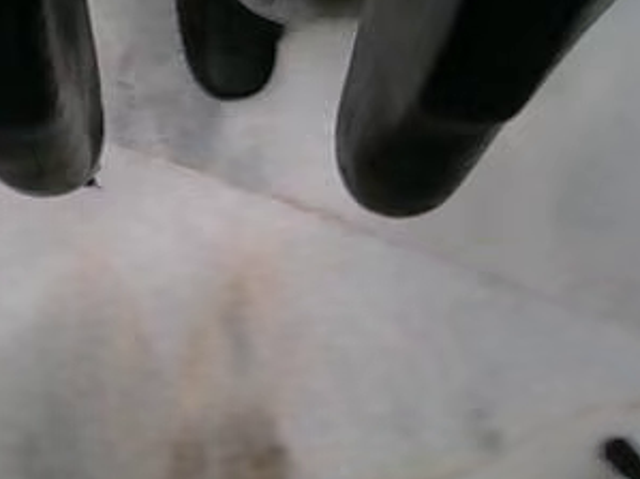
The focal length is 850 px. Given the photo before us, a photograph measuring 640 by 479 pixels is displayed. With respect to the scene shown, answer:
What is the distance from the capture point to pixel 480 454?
68.3 cm

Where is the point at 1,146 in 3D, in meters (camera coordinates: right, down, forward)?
(-0.031, -0.009, 0.079)

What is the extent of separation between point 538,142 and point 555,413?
0.21 m

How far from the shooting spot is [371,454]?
2.175ft

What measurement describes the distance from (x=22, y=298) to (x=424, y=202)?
54.3 cm

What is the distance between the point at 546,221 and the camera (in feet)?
2.22

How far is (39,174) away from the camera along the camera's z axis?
8.9 centimetres

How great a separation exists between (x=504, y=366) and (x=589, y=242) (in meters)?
0.12

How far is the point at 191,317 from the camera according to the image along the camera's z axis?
0.62 metres

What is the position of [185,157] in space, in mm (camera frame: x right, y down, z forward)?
(-98, -60, 607)

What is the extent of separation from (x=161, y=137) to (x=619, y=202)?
355 mm

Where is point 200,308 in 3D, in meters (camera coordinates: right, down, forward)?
(-0.089, 0.051, 0.623)

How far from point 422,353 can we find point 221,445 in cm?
16.9

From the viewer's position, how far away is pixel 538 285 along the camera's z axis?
679 millimetres

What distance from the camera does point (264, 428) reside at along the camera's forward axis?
64.2cm

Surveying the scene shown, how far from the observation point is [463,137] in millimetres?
85

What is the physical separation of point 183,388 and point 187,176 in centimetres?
15.8

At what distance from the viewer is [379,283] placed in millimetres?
652
